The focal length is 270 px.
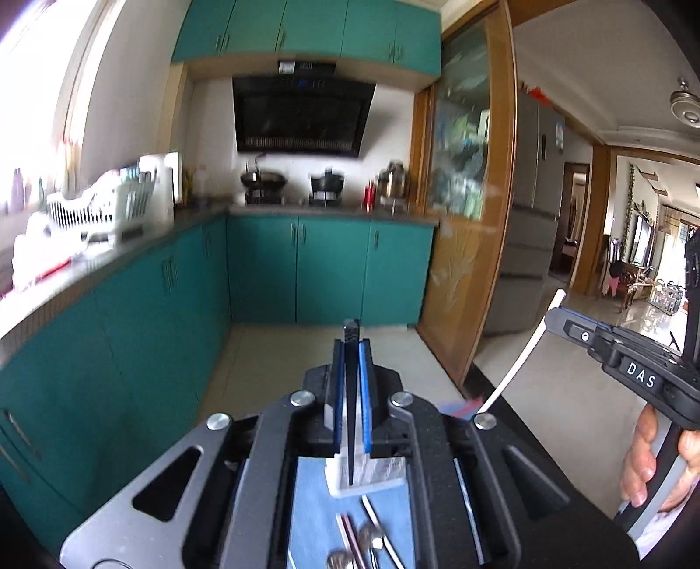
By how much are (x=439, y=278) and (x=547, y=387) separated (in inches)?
41.59

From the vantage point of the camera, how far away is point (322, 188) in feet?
5.52

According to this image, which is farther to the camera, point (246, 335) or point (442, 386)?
point (246, 335)

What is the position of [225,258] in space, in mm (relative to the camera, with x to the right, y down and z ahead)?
(-726, -114, 1457)

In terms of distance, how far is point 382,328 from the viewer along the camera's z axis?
1894 mm

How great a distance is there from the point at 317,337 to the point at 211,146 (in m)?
1.61

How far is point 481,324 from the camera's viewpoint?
121.1 cm

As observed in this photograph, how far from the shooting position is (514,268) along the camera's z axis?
169.5 centimetres

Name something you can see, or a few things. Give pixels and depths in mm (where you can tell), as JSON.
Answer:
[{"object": "white slotted utensil basket", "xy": [372, 479], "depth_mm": 339}, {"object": "wood-framed glass door", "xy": [464, 244]}, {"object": "blue cloth", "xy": [311, 517]}, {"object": "white dish rack", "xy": [105, 209]}, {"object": "thin black chopstick", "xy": [351, 420]}]

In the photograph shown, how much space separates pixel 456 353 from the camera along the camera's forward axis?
1398 mm

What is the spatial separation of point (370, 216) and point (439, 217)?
47.6cm

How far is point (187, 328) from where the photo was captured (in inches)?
35.86

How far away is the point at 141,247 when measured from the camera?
1.843 feet

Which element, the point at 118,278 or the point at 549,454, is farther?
the point at 549,454

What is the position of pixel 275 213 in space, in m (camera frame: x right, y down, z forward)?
(-0.424, -0.368, 1.469)

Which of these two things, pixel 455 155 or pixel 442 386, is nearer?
pixel 442 386

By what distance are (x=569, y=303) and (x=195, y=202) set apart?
4.18 metres

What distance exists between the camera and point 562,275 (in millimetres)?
3924
